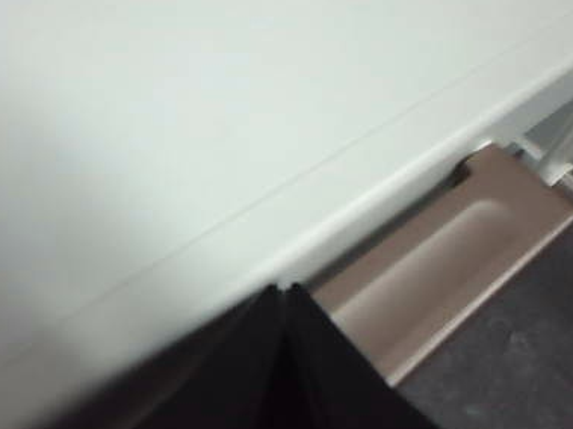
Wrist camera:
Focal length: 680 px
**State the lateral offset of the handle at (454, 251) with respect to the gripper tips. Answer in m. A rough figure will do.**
Approximately 0.04 m to the right.

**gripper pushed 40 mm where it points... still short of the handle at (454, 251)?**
nope

